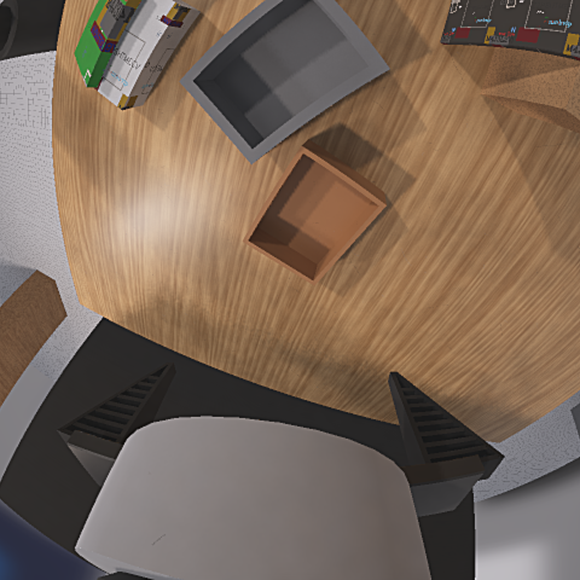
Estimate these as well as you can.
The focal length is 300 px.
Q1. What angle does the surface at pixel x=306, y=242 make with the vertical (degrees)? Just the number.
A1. 90

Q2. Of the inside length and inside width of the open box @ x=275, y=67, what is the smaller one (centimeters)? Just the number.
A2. 7

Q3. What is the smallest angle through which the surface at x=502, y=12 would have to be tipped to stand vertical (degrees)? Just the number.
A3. 18

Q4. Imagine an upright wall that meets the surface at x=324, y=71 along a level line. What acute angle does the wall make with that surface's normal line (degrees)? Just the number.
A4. 0

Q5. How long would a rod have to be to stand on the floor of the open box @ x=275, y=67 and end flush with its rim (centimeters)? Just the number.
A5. 3

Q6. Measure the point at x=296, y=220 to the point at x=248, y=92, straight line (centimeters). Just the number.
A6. 12

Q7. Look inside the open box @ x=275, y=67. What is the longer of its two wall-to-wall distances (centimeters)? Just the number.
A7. 10

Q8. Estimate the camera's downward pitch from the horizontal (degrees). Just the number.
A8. 49

